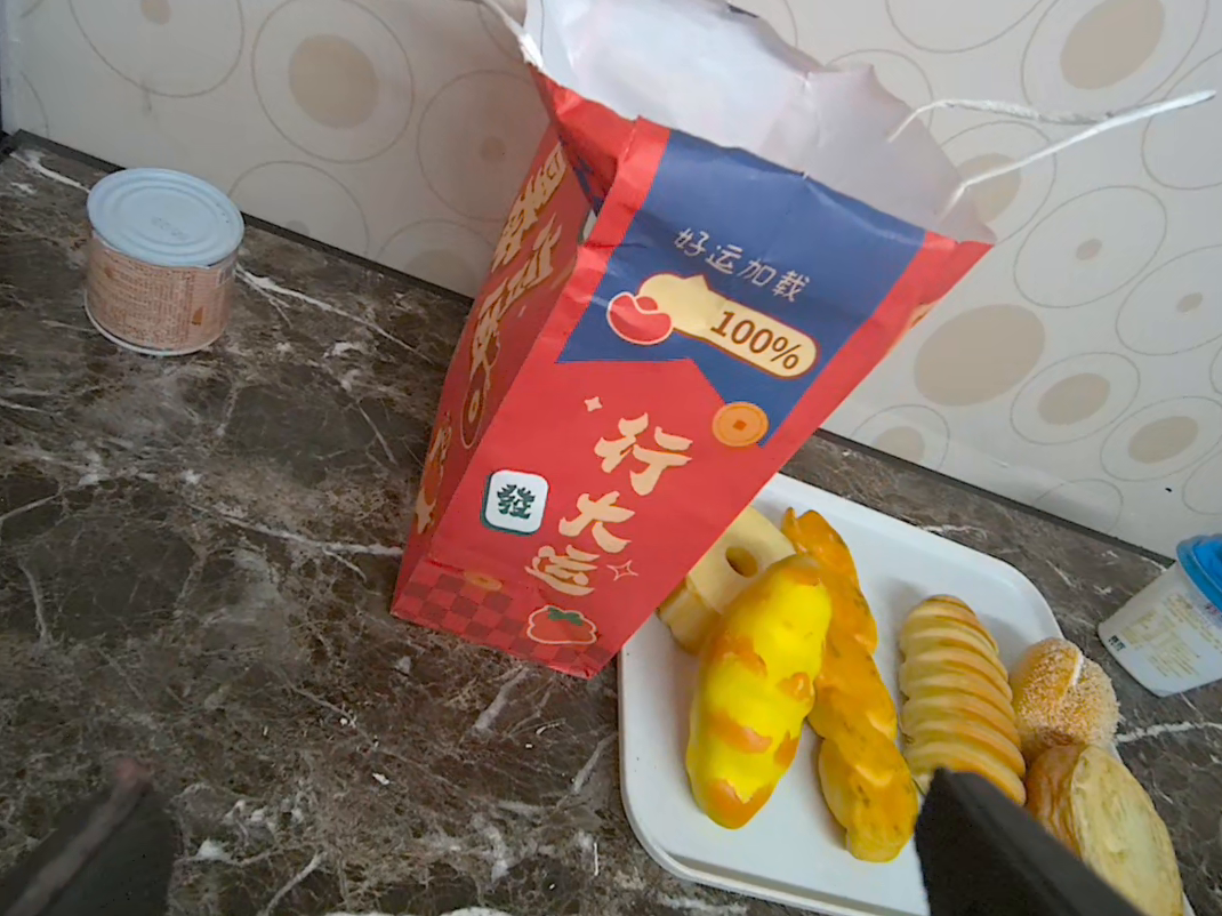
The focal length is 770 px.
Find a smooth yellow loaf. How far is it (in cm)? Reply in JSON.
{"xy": [762, 652], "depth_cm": 36.8}
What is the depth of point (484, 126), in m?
0.527
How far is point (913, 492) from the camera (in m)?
0.652
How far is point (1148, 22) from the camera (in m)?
0.481
